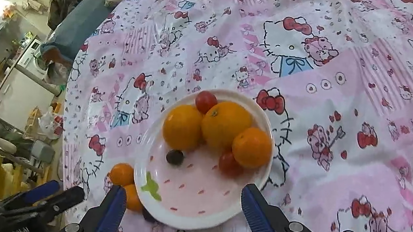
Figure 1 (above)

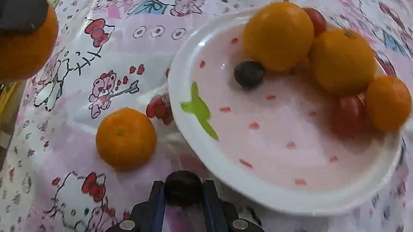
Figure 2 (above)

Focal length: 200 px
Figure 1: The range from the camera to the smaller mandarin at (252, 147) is 7.6 inches.
